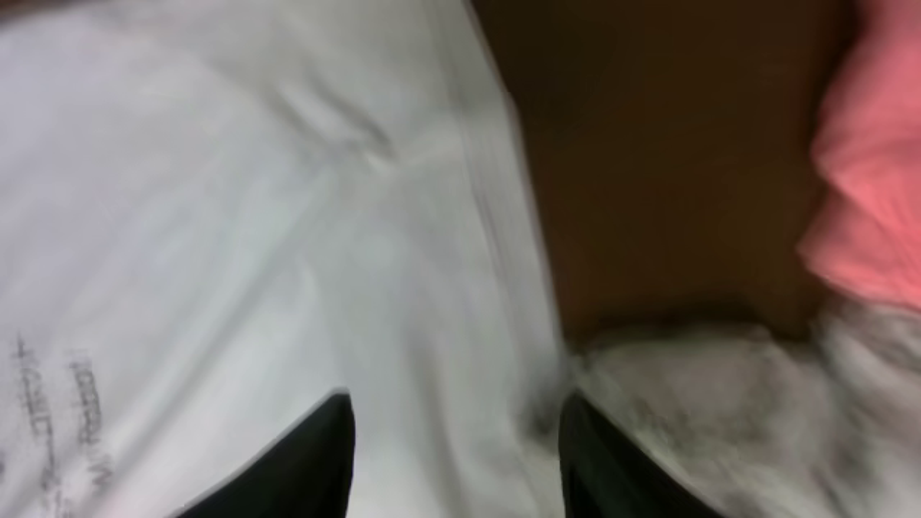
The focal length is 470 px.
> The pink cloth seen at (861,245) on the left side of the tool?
No.
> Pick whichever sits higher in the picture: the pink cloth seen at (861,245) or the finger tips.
The pink cloth seen at (861,245).
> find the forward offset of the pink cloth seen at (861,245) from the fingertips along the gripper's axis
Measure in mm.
166
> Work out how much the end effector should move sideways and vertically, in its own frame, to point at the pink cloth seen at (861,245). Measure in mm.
224 to the right / 29 down
